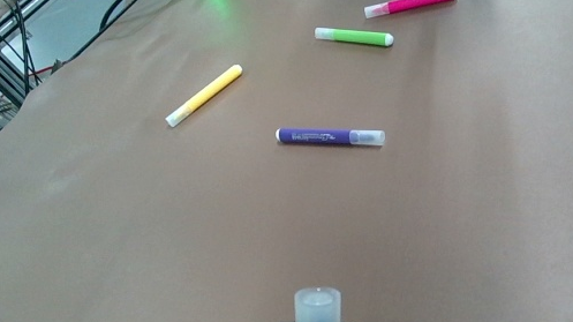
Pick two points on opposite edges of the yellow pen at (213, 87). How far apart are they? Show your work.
Actual size ~ 13.2 cm
Edge pixels: (168, 124), (240, 67)
Apparent size = sqrt((240 - 168)**2 + (124 - 67)**2) = 92 px
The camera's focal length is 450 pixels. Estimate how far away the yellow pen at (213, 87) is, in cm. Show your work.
Distance from the camera = focal length * actual size / apparent size = 450 * 13.2 / 92 = 64.6 cm
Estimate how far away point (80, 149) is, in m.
0.656
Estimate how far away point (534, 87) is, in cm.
45.3
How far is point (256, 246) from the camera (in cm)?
42.5
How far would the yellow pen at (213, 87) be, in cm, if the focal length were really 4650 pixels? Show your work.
Distance from the camera = focal length * actual size / apparent size = 4650 * 13.2 / 92 = 667.2 cm
